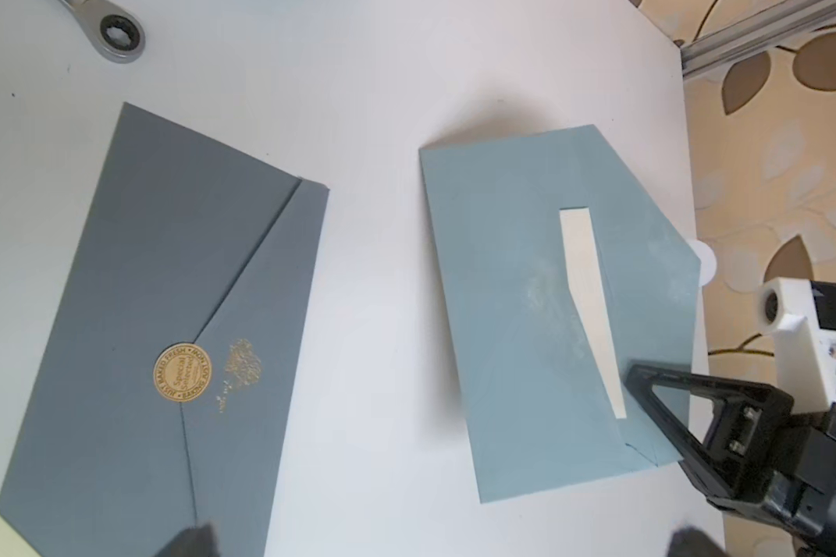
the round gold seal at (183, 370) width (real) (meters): 0.025
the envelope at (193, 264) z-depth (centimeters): 25.7
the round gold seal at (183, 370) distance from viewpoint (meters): 0.246
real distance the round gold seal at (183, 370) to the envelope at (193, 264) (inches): 1.9
